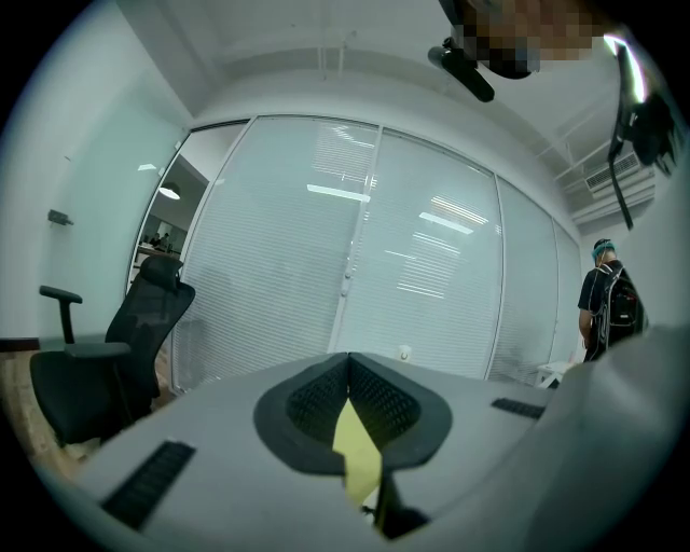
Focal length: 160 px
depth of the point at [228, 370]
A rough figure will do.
74 cm
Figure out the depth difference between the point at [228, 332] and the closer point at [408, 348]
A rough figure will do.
19 cm
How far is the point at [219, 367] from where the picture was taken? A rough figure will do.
74 cm
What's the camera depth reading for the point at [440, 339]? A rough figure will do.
81 cm
